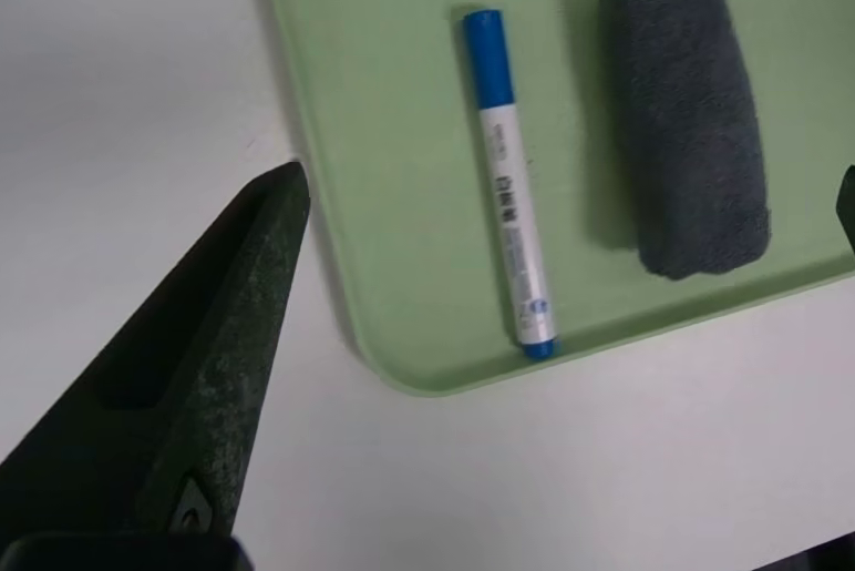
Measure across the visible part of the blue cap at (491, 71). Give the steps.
True size ≈ 3.8 cm
Endpoints: (480, 10), (498, 106)
Apparent size = √((498 − 480)² + (106 − 10)²) = 98 px
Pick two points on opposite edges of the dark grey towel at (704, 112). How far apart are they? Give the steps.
True size ≈ 5.3 cm
Endpoints: (616, 127), (753, 104)
Apparent size = √((753 − 616)² + (127 − 104)²) = 139 px
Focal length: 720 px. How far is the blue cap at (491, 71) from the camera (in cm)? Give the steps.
Distance = focal length × true size / apparent size = 720 × 3.8 / 98 = 27.9 cm
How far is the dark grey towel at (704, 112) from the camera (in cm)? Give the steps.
Distance = focal length × true size / apparent size = 720 × 5.3 / 139 = 27.5 cm
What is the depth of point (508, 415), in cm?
31.7
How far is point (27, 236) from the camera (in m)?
0.27
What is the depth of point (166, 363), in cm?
8.0
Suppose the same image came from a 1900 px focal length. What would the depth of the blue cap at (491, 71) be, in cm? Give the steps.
Distance = focal length × true size / apparent size = 1900 × 3.8 / 98 = 73.7 cm
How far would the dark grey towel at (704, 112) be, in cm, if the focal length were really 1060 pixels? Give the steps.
Distance = focal length × true size / apparent size = 1060 × 5.3 / 139 = 40.4 cm
